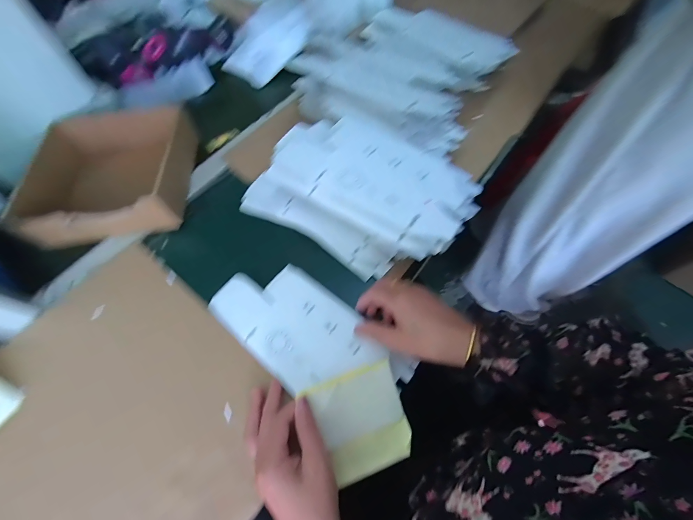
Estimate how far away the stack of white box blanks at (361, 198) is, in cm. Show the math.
Edges: (275, 146), (449, 245)
Physical span ≈ 31.1 cm
Span in pixels = √((449 − 275)² + (245 − 146)²) = 200 px
Focal length ≈ 300 px
Distance = focal length × physical span ÷ span in pixels = 300 × 31.1 ÷ 200 = 46.6 cm
